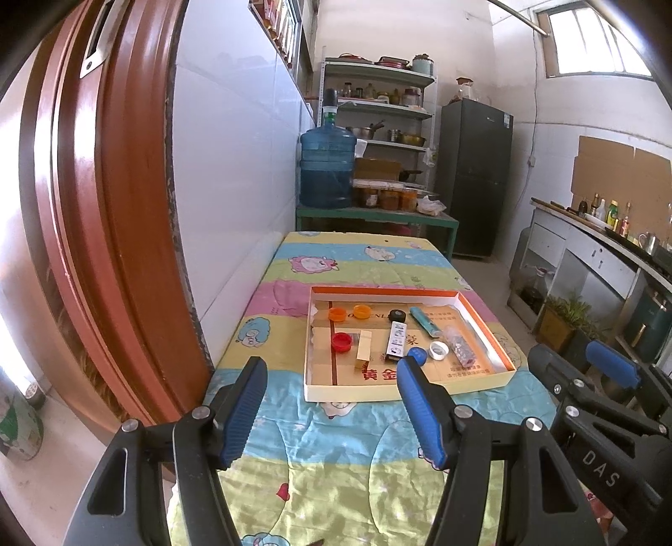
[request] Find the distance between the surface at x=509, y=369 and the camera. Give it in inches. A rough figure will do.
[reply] 12in.
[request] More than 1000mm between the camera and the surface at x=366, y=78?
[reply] Yes.
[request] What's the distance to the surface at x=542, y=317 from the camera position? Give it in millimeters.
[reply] 1124mm.
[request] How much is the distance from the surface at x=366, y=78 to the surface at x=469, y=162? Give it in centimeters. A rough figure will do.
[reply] 124cm.
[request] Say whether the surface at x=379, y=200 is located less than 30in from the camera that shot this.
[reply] No.
